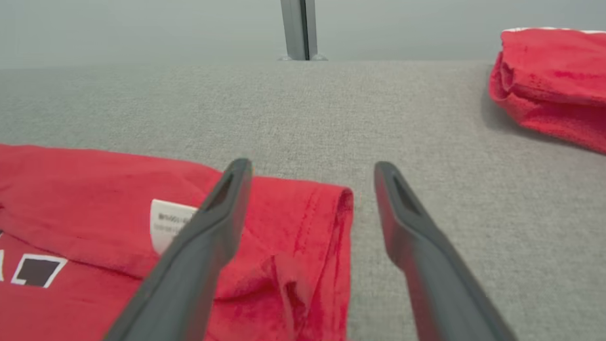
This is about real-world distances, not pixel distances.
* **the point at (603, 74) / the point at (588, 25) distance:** 48 centimetres
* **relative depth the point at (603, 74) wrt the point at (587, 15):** -31 centimetres
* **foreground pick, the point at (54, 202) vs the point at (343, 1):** The point at (54, 202)
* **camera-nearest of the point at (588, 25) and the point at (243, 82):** The point at (243, 82)
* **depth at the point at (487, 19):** 55 centimetres
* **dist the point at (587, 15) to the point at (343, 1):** 43 centimetres
